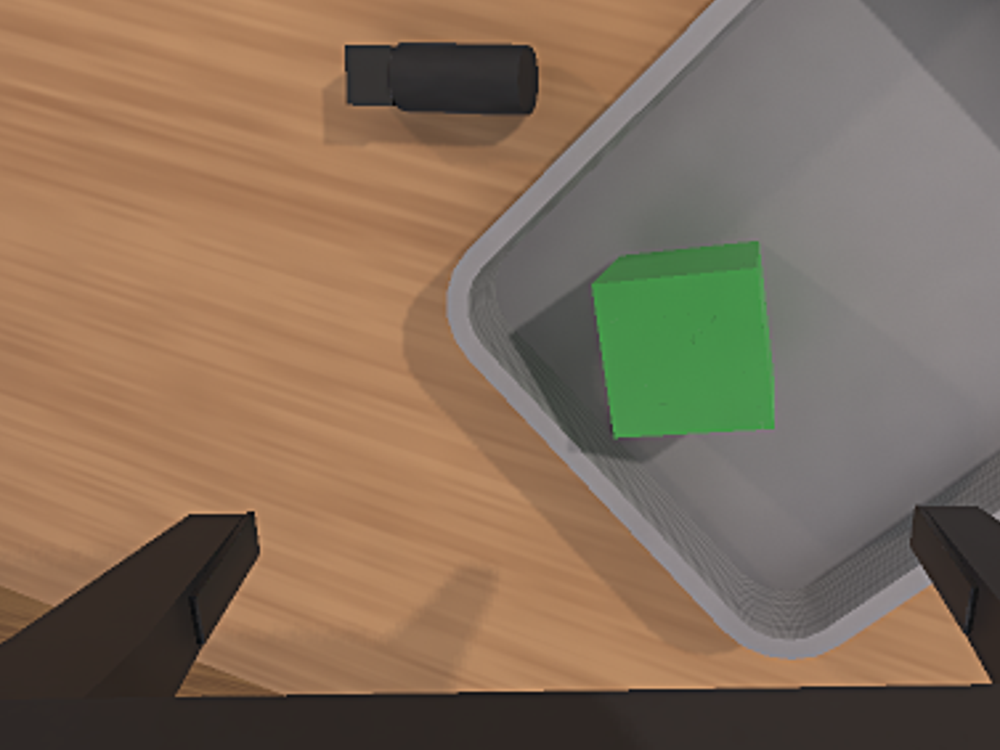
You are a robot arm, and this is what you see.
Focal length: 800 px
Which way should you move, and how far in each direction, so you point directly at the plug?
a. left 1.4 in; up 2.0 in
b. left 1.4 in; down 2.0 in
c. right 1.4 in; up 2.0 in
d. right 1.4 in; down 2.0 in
a
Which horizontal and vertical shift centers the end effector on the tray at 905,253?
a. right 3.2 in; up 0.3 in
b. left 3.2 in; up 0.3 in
a
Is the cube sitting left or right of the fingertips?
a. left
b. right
b
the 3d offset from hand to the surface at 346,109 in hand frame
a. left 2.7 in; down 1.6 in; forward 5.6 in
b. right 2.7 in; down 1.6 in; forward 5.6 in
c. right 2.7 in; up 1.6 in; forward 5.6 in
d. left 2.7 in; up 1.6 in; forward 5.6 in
d
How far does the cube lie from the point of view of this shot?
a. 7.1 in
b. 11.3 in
a
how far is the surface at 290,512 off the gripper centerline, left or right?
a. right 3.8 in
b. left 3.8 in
b
